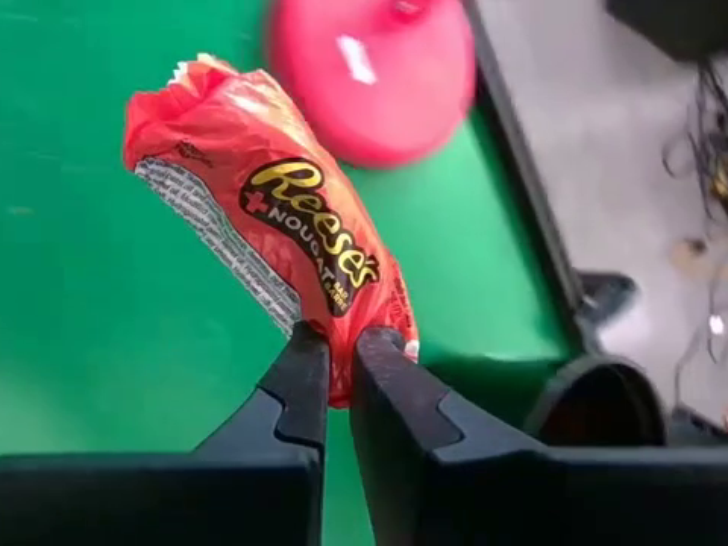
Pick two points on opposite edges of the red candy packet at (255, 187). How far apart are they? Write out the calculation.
True size: about 6.2 cm
Endpoints: (168, 86), (374, 325)
Size in pixels = sqrt((374 - 168)^2 + (325 - 86)^2) = 316 px
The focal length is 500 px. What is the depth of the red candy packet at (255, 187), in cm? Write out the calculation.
Distance = focal length * true size / size in pixels = 500 * 6.2 / 316 = 9.8 cm
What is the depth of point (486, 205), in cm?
38.2
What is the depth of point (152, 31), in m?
0.264
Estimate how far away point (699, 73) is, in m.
2.223
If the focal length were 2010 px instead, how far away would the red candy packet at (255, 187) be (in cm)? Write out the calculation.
Distance = focal length * true size / size in pixels = 2010 * 6.2 / 316 = 39.4 cm
